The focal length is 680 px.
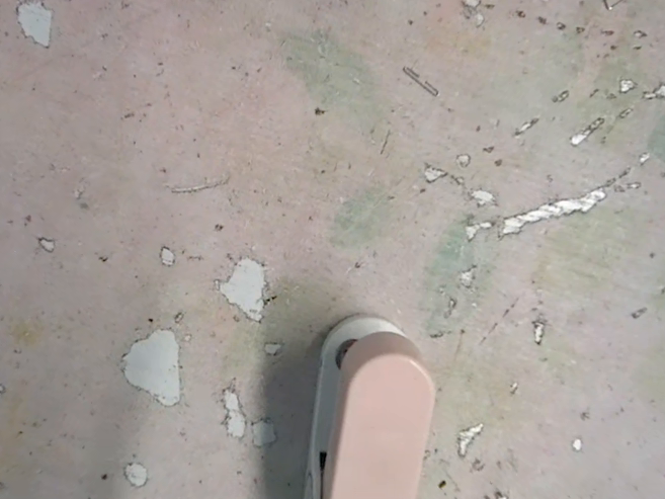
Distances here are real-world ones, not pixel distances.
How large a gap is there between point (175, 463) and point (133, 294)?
0.05 m

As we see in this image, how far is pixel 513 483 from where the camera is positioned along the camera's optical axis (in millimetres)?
214

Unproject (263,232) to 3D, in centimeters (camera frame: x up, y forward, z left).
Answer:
(0.4, 20.1, 2.2)

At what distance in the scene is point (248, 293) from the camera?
0.660ft

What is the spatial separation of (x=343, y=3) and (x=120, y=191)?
0.271ft

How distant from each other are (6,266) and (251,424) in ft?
0.28

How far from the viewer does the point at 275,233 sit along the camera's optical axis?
0.20m

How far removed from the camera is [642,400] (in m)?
0.22

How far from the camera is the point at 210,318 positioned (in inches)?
7.87

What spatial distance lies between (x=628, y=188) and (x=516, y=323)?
50 millimetres

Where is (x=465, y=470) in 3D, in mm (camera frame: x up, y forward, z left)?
(-64, 212, -39)

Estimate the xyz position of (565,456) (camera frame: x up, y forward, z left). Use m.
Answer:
(-0.061, 0.216, -0.070)

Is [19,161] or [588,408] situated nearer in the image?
[19,161]

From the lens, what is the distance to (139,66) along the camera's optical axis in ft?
0.64

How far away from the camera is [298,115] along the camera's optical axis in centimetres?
20.1

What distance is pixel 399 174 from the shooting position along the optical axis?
0.21 metres

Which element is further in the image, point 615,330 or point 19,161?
point 615,330

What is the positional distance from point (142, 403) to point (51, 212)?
0.195ft

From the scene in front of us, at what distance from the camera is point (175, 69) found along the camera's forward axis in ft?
0.64

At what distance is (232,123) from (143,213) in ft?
0.12
